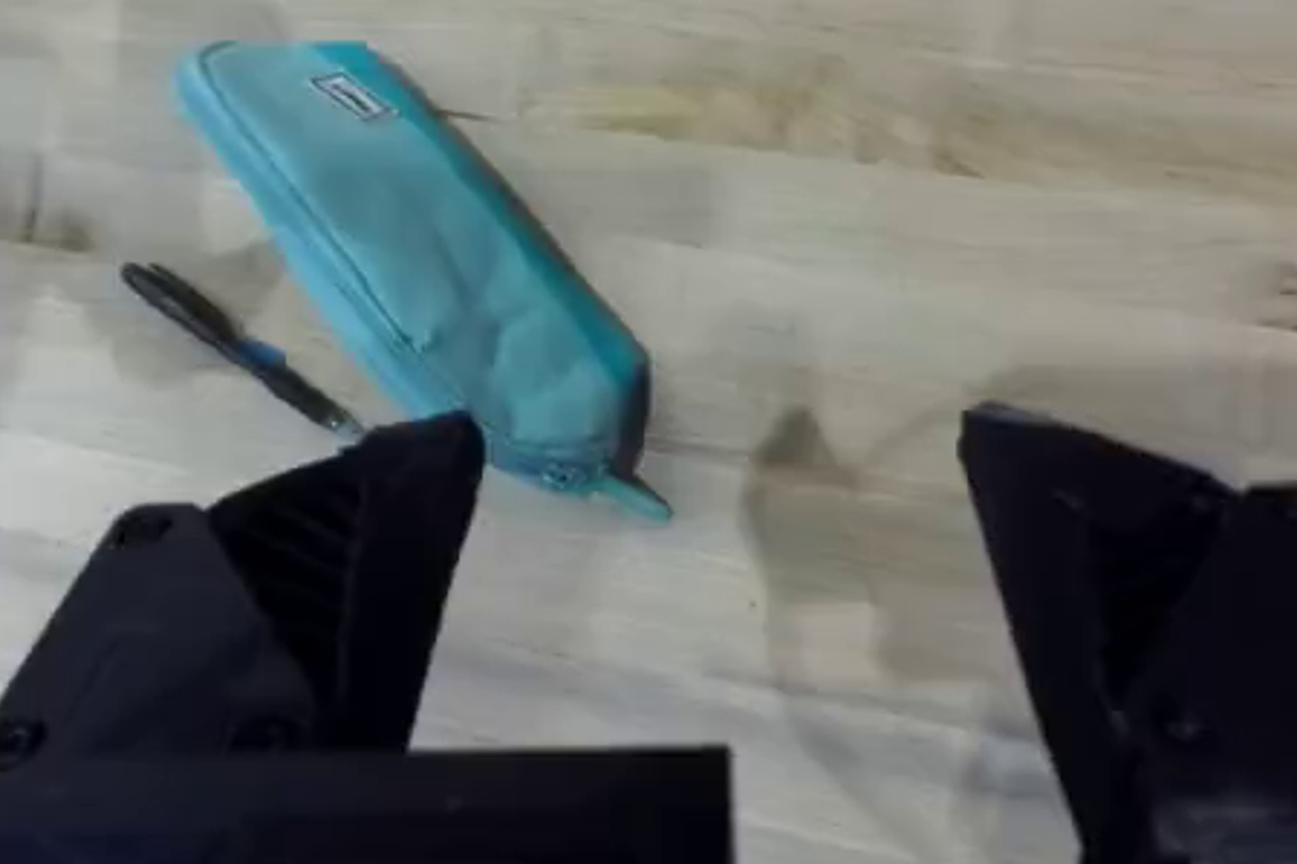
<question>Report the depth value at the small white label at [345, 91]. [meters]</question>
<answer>about 0.439 m</answer>
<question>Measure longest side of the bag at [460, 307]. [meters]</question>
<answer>about 0.250 m</answer>
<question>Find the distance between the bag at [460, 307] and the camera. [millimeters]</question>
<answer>about 398 mm</answer>
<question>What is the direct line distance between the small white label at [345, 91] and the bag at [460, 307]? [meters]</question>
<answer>about 0.116 m</answer>
